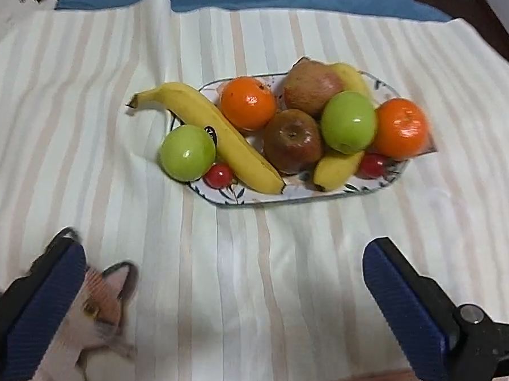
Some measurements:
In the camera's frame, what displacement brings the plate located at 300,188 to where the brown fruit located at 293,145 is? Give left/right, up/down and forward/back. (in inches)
left by 0.4; up by 1.8; back by 0.6

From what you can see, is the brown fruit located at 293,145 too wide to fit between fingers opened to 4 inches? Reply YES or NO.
NO

